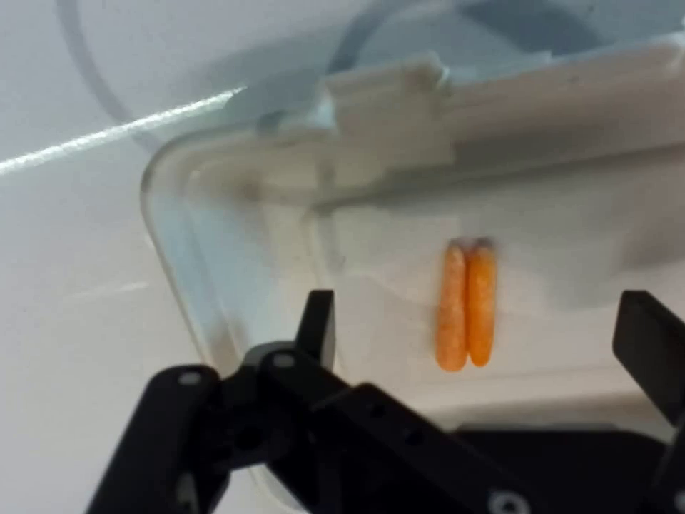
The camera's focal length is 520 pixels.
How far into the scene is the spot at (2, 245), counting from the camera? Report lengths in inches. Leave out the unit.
8.1
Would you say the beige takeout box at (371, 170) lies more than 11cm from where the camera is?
yes
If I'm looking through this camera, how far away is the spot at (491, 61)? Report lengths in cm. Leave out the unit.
14.5
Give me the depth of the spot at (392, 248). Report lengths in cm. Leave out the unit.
17.7
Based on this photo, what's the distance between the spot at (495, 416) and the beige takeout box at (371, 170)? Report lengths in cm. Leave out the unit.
11.2
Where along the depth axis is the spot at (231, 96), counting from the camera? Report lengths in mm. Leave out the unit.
162
